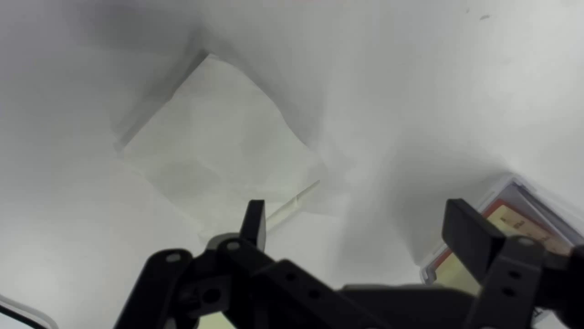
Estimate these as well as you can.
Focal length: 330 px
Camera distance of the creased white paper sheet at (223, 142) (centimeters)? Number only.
26.5
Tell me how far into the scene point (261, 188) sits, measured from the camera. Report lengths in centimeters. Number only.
28.1
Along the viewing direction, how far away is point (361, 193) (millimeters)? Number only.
277
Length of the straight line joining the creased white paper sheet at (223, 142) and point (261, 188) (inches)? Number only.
2.0
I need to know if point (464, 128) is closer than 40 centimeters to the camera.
Yes
